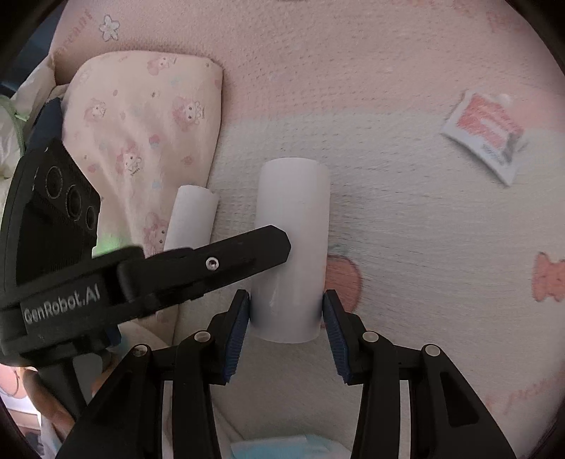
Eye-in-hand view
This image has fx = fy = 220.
Find the distance between the pink cartoon blanket located at <371, 71> and the camera. I need it in inches. Leave out the unit.
5.7
How far apart are the pink cartoon blanket located at <371, 71> and the larger roll located at <293, 219> in real space, point to point, in inches? Leave out the unit.
6.6
Tell me how far into the scene the larger roll located at <293, 219> sits, measured from the camera. I need it in inches. Leave out the unit.
4.3
Work out how far the pillow located at <141, 117> is from the point at <294, 293>. I need it in inches. Leave out the unit.
9.8
Is the pillow located at <141, 117> further away from the camera than the point at <380, 248>? Yes or no?
yes
What's the camera-distance offset of the point at <310, 153> beyond the point at <294, 293>, in inches? Leave out the unit.
2.8
